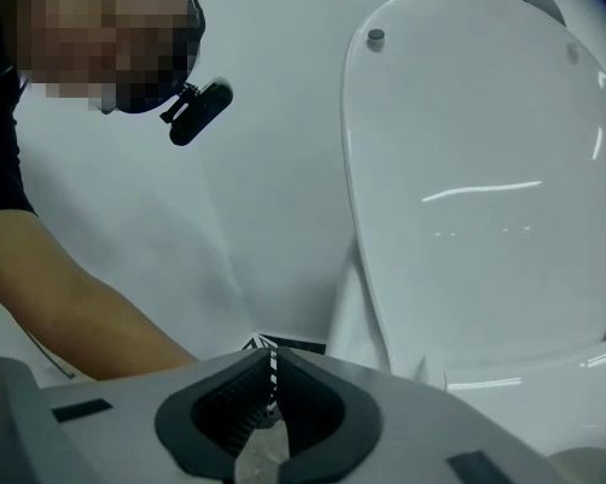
depth excess of the spot at pixel (286, 128) over the spot at pixel (397, 235): 0.317 m
depth excess of the spot at pixel (226, 296) over the spot at pixel (441, 266): 0.486 m
depth excess of the spot at pixel (211, 327) over the spot at pixel (355, 334): 0.414 m
the spot at pixel (190, 225) distance to camera: 0.529 m
3D dist the spot at pixel (226, 296) to the spot at pixel (441, 266): 0.654 m
